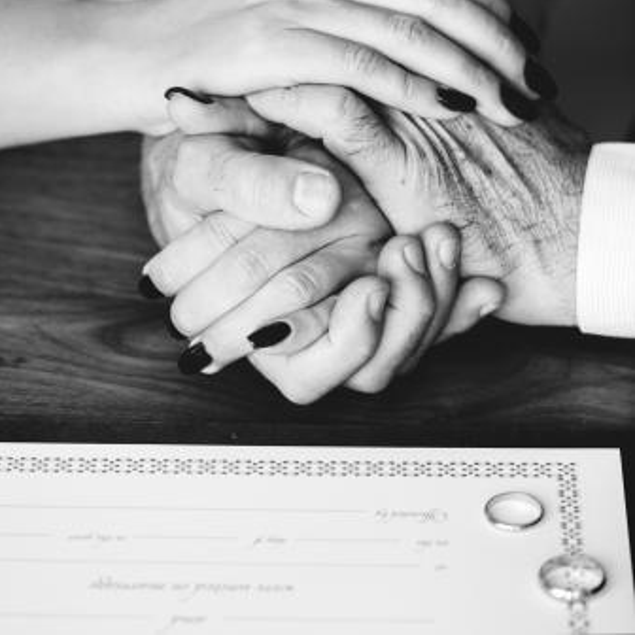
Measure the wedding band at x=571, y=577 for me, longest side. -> 21 mm
